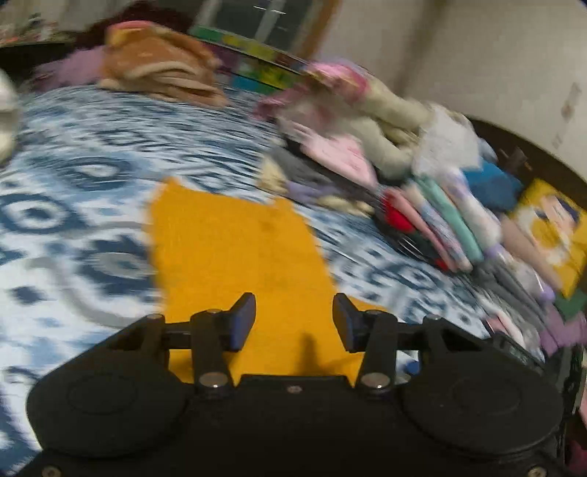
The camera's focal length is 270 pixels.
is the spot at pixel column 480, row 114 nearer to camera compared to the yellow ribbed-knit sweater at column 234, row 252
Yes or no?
No.
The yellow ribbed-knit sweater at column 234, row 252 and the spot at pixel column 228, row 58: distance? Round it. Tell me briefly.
Best guess: 161 cm.
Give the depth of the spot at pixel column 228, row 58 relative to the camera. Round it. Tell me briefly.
Somewhere near 141 cm.
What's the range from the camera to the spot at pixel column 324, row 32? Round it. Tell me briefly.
Its depth is about 146 cm.
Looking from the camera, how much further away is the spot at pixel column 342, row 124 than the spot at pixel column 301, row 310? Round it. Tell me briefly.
Something like 65 cm.
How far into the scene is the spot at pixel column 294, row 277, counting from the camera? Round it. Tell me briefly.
Roughly 29 cm.
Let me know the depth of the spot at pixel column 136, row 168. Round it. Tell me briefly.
I'd say 38 cm.
